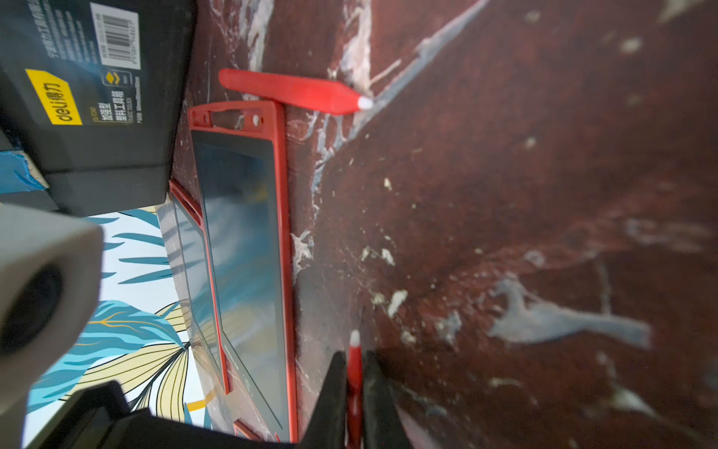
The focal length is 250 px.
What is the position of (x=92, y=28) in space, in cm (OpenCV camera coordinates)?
(-14.3, -9.9, 13.8)

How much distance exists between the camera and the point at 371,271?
8.7 cm

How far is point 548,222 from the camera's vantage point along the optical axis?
4.8 cm

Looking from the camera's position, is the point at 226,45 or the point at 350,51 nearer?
the point at 350,51

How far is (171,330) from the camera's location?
55.9 cm

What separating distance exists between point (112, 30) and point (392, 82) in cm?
17.9

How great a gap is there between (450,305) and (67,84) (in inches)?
9.87

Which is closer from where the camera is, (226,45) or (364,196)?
(364,196)

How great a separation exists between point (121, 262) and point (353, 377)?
67.7 cm

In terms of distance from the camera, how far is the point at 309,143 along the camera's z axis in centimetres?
9.9

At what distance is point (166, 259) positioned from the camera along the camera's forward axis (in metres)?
0.586

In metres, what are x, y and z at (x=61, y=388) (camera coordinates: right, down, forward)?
(-0.516, 0.278, 0.446)

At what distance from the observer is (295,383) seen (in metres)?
0.154

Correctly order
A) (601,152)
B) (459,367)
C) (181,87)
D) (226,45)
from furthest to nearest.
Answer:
(181,87) → (226,45) → (459,367) → (601,152)

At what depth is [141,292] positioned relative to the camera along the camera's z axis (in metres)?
0.545

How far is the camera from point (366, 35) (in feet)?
0.230

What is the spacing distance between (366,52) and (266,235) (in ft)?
0.315

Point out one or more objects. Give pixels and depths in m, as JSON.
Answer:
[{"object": "toolbox", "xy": [97, 97], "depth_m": 0.178}, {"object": "writing tablet", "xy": [241, 252], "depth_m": 0.172}, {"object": "spare stylus", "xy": [295, 92], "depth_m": 0.094}]
